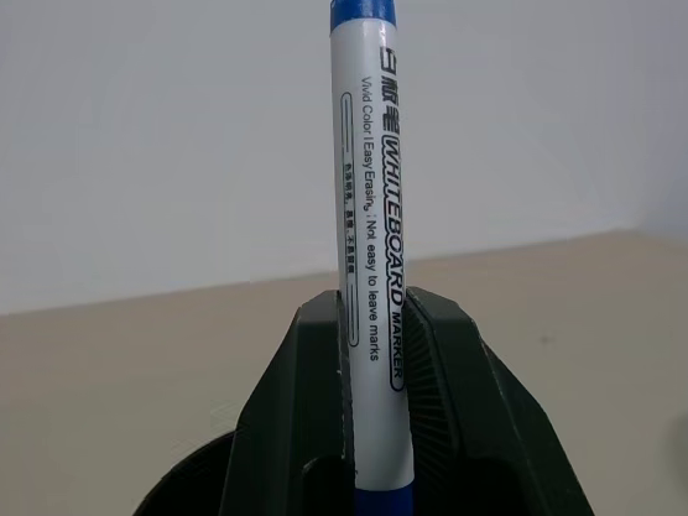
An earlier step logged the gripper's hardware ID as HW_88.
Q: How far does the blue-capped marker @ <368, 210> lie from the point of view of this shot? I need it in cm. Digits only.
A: 9.3
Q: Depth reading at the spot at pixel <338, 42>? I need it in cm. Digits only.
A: 9.5
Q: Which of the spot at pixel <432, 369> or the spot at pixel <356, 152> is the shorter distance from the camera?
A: spot at pixel <432, 369>
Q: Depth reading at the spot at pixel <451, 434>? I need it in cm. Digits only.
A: 6.1
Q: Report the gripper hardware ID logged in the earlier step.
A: HW_88
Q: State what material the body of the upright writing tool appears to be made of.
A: plastic
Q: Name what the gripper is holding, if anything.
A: a whiteboard marker
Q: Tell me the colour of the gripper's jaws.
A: black
